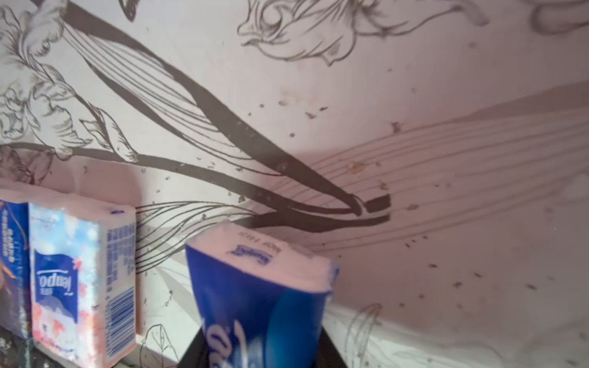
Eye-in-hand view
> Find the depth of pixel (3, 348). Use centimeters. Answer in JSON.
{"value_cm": 14}
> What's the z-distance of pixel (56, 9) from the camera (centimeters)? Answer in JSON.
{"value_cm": 13}
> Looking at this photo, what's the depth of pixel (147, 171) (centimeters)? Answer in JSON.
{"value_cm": 13}
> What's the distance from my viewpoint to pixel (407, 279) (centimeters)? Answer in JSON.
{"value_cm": 10}
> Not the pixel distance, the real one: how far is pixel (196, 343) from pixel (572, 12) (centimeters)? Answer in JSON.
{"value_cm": 14}
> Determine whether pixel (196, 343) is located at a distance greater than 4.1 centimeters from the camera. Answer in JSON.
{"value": true}
